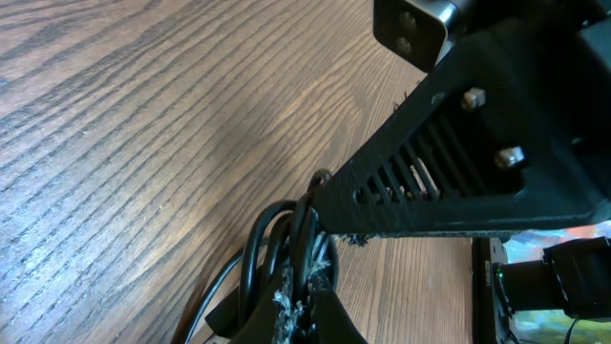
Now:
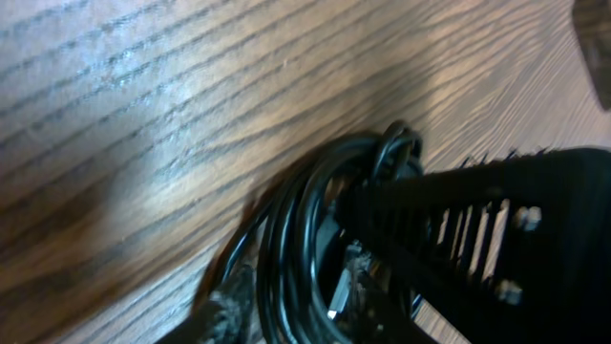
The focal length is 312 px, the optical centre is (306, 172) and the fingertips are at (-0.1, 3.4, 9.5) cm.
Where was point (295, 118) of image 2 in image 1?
[181, 241]
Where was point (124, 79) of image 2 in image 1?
[36, 271]
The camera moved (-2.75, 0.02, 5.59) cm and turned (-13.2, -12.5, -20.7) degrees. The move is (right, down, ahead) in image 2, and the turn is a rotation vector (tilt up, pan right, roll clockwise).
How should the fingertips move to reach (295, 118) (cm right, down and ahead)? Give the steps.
In image 1: (181, 241)
Lens distortion: small
Without the rotation = (181, 241) rotated by (13.2, 12.5, 20.7) degrees = (252, 134)
Disparity in x = 252 - 295 = -43 px
Pixels from centre = 252 - 306 = -54 px
Depth = (focal length × move right - pixels from centre × move ahead) / disparity = (312 × (-2.75) - (-54) × 5.59) / (-43) = (-858 - (-301.86)) / (-43) = -556.14 / (-43) = 12.9 cm
Right of the camera = (x - centre x) × depth / focal length = (295 - 306) × 12.9 / 312 = -0.5 cm
Down from the camera = (y - centre y) × depth / focal length = (118 - 172) × 12.9 / 312 = -2.2 cm
Offset = (right, down, depth) - fingertips = (-0.5, -2.2, 12.9) - (-0.1, 3.4, 9.5) = (-0.4, -5.6, 3.4) cm
Would the fingertips close on that exact spot? no
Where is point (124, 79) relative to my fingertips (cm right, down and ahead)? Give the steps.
In image 1: (36, 271)
Lens distortion: small
Without the rotation = (36, 271) rotated by (13.2, 12.5, 20.7) degrees = (136, 115)
Disparity in y = 115 - 79 = 36 px
Pixels from centre = 115 - 172 = -57 px
Depth = (focal length × move down - pixels from centre × move ahead) / disparity = (312 × 0.02 - (-57) × 5.59) / 36 = (6.24 - (-318.63)) / 36 = 324.87 / 36 = 9.0 cm
Right of the camera = (x - centre x) × depth / focal length = (124 - 306) × 9.0 / 312 = -5.2 cm
Down from the camera = (y - centre y) × depth / focal length = (79 - 172) × 9.0 / 312 = -2.7 cm
Offset = (right, down, depth) - fingertips = (-5.2, -2.7, 9.0) - (-0.1, 3.4, 9.5) = (-5.1, -6.1, -0.5) cm
Would the fingertips close on that exact spot? no
